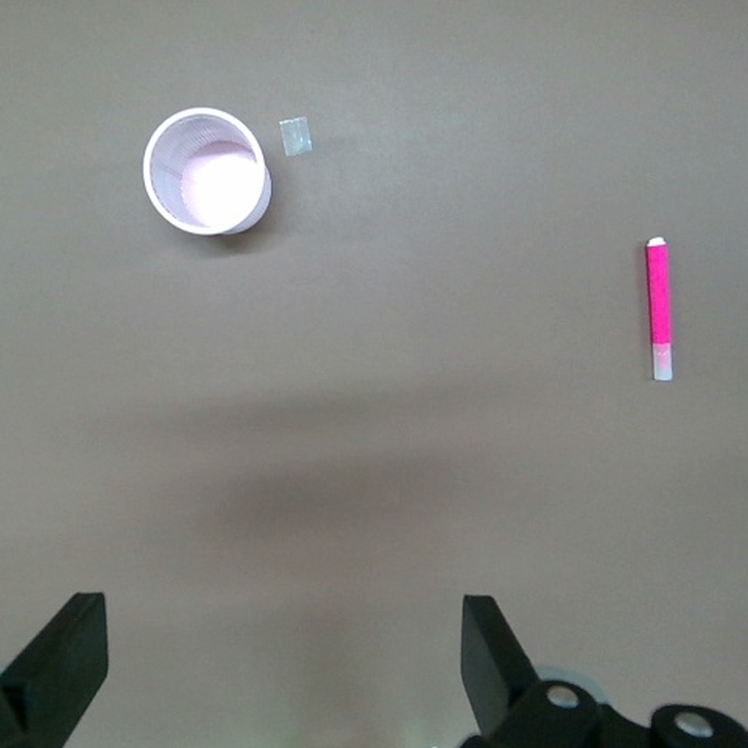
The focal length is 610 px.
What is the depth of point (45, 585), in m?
0.615
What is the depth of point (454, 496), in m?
0.595
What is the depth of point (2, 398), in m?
0.575
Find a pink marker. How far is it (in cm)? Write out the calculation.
Pixel: (656, 250)
Endpoints: (656, 237), (662, 379)
Span in the image = √((662 − 656)² + (379 − 237)²) = 142 px
Actual span ≈ 13.2 cm
Depth = focal length × actual span / span in the image = 610 × 13.2 / 142 = 56.7 cm
